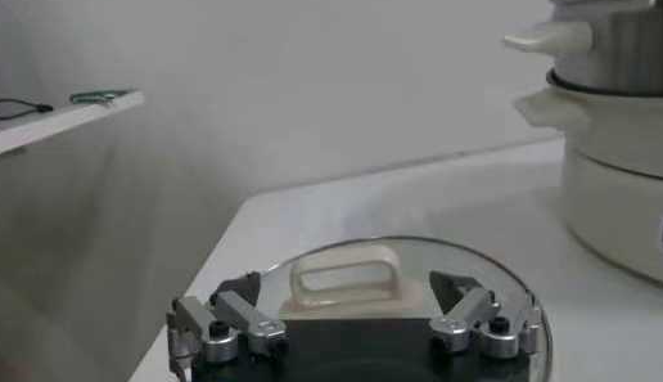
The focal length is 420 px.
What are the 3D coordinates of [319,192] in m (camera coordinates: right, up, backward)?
(-0.020, -0.002, -0.665)

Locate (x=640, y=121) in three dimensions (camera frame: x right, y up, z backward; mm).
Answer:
(208, 47, -284)

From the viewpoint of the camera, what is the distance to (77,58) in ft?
2.218

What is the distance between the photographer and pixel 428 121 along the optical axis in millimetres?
666

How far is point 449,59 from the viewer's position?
0.630 metres

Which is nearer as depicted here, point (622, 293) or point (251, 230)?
point (622, 293)

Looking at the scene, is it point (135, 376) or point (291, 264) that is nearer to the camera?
point (135, 376)

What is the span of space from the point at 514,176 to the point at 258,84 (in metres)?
0.404

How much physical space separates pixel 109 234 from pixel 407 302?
666 mm

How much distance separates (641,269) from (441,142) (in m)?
0.386

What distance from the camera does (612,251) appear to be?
1.125 feet

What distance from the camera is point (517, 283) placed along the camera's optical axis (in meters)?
0.359

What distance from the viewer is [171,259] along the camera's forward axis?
2.615 ft

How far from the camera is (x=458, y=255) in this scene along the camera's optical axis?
0.416m

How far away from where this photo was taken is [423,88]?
0.648 metres

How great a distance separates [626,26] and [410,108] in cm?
39.5

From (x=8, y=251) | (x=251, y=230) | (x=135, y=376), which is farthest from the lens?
(x=8, y=251)

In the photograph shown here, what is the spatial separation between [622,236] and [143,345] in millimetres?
879

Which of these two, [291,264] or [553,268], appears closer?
[553,268]

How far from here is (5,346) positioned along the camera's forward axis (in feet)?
3.010

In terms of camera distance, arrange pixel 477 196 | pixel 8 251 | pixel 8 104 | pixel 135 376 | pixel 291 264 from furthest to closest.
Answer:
1. pixel 8 251
2. pixel 8 104
3. pixel 477 196
4. pixel 291 264
5. pixel 135 376

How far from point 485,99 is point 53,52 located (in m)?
0.700

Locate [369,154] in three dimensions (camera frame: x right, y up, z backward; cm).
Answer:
(6.2, 5.9, -69.4)
